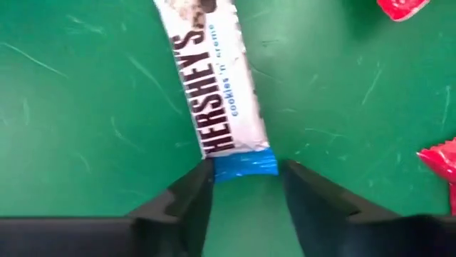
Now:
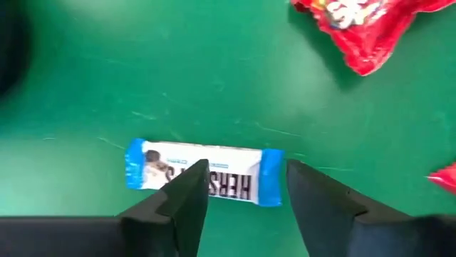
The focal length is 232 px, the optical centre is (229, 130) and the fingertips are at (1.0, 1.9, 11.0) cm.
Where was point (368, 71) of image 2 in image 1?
[402, 16]
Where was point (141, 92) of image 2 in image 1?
out of view
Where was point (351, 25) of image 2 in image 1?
out of view
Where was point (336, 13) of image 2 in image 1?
out of view
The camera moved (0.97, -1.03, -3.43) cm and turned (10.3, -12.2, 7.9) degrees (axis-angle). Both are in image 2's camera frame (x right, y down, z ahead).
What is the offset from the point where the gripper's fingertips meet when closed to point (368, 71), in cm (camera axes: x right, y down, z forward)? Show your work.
Match in image 1: (402, 16)
Lens distortion: small
Without the rotation = (402, 16) rotated by (-10.3, 12.2, -7.9) degrees = (455, 20)
Disparity in x = 455 − 368 = 87 px
Pixels from centre = 455 − 229 = 226 px
Depth = (focal length × move right − pixels from centre × move ahead) / disparity = (232 × 0.97 − 226 × (-3.43)) / 87 = (225.04 − (-775.18)) / 87 = 1000.22 / 87 = 11.5 cm
Right of the camera = (x − centre x) × depth / focal length = (368 − 229) × 11.5 / 232 = 6.9 cm
Down from the camera = (y − centre y) × depth / focal length = (71 − 130) × 11.5 / 232 = -2.9 cm
Offset = (right, down, depth) − fingertips = (6.9, -2.9, 11.5) − (1.0, 1.9, 11.0) = (5.9, -4.8, 0.5) cm
Between the fingers? no
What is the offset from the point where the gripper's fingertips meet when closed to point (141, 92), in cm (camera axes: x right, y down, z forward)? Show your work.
Match in image 1: out of view, so can't triangulate
Depth ≈ 15.4 cm
Right of the camera = (x − centre x) × depth / focal length = (141 − 229) × 15.4 / 232 = -5.8 cm
Down from the camera = (y − centre y) × depth / focal length = (92 − 130) × 15.4 / 232 = -2.5 cm
Offset = (right, down, depth) − fingertips = (-5.8, -2.5, 15.4) − (1.0, 1.9, 11.0) = (-6.8, -4.4, 4.4) cm
Between the fingers? no
